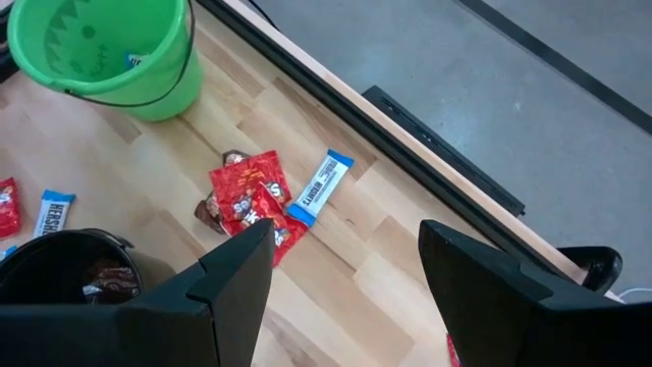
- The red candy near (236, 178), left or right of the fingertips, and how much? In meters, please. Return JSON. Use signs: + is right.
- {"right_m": -0.113}
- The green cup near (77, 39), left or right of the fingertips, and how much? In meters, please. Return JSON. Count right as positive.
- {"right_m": -0.292}
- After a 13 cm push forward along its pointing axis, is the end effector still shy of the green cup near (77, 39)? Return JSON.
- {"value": true}
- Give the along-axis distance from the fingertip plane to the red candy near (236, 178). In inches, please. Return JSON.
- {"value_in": 10.4}
